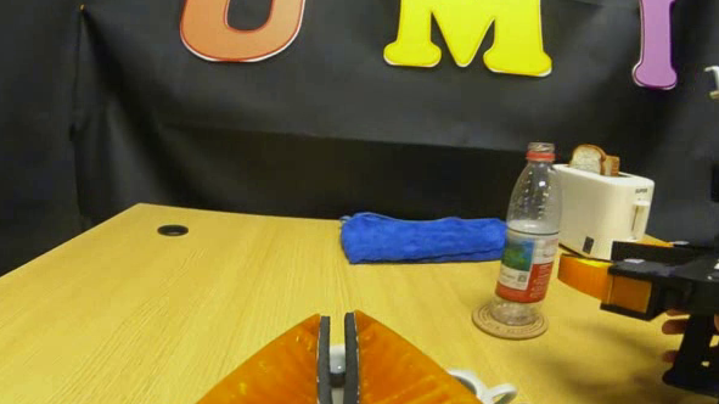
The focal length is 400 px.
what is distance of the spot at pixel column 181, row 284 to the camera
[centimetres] about 42.1 cm
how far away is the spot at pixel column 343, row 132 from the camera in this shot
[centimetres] about 71.2 cm
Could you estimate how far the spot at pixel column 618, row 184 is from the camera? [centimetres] about 52.1 cm
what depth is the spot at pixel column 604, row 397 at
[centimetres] about 24.8 cm
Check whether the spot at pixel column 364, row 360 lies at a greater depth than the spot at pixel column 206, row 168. no
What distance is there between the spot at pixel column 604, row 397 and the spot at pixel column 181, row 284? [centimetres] about 46.3 cm
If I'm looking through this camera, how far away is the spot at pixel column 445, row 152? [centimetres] about 72.1 cm
